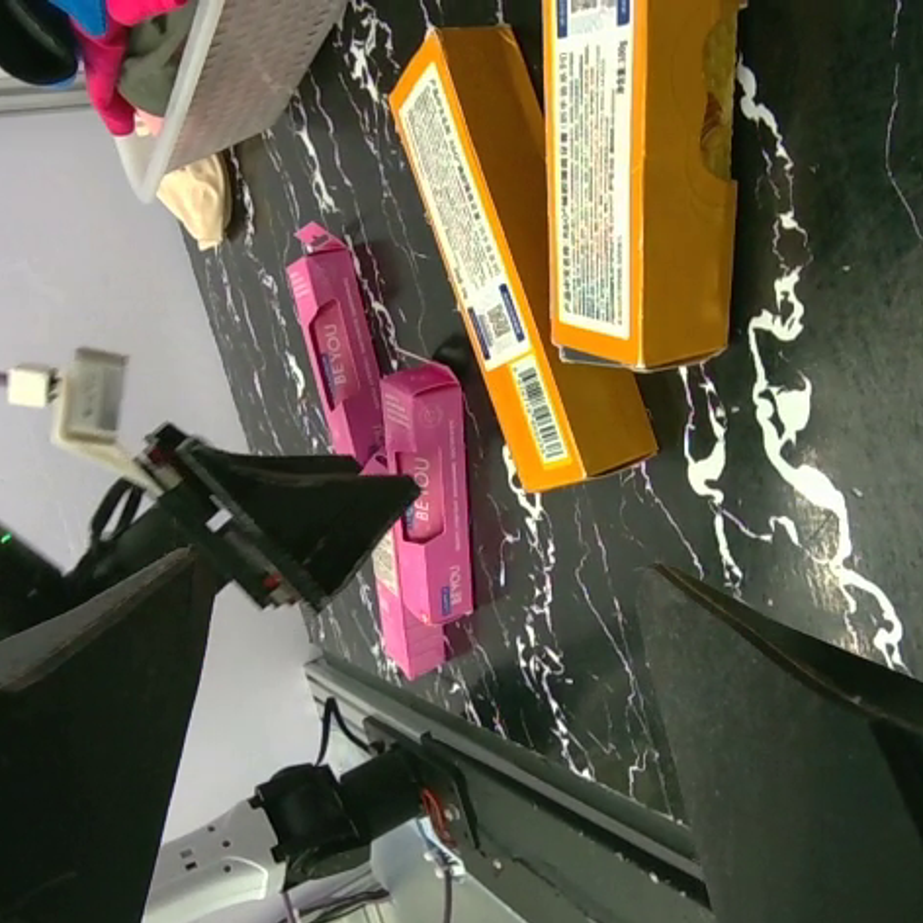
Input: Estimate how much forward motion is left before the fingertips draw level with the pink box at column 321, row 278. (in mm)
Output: 338
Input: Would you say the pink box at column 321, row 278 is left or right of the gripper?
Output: left
